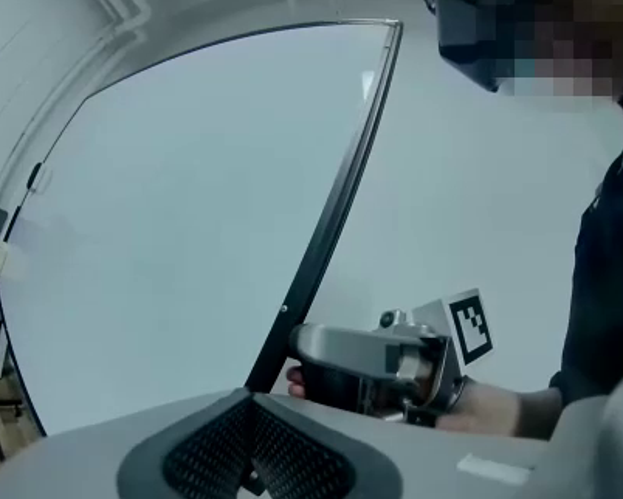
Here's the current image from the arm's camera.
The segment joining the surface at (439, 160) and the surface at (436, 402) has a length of 80.8 cm.
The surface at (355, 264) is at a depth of 68.8 cm.
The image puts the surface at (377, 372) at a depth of 17.4 cm.
